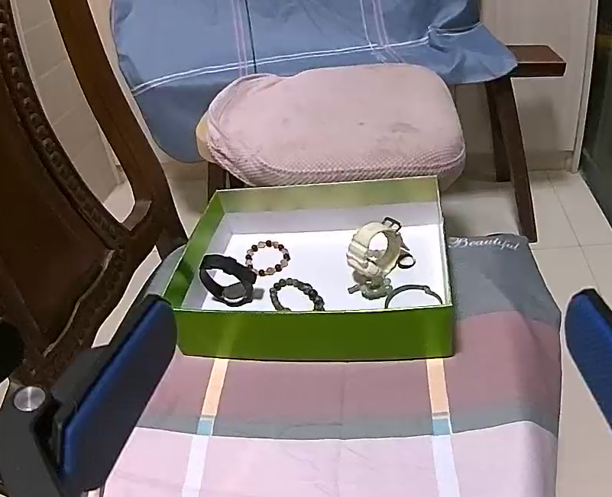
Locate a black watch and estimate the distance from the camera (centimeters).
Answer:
(225, 281), 55.5 centimeters

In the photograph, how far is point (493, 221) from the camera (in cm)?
119.9

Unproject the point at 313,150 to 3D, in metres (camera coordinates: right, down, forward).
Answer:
(0.009, -0.129, 0.609)

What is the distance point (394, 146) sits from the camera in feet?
1.915

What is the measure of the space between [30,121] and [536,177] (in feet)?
4.453

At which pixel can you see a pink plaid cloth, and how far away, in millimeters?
(334, 461), 362 millimeters

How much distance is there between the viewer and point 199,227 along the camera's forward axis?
531mm

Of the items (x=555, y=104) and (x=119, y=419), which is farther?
(x=555, y=104)

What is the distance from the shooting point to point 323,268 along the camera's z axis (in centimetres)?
54.5

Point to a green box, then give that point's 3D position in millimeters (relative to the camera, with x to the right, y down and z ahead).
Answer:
(303,337), at (-3, 80, 420)

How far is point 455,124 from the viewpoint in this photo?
25.06 inches

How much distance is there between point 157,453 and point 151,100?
89.1 centimetres

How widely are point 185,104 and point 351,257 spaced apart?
0.743m

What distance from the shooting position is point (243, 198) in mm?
580

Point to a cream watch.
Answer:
(377, 250)

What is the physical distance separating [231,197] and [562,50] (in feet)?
3.340

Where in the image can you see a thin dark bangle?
[416, 298]

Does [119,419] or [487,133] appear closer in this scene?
[119,419]

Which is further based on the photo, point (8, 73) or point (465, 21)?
point (465, 21)

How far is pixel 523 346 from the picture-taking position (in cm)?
40.1

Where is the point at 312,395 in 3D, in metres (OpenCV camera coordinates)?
(0.003, 0.135, 0.417)

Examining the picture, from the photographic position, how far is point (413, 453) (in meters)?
0.352
